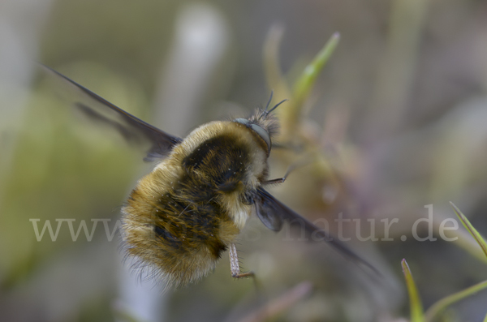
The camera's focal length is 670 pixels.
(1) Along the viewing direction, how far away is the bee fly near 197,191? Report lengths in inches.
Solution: 1.6
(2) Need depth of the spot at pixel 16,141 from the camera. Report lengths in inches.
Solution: 2.4
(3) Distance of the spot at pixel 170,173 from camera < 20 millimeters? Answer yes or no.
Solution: no
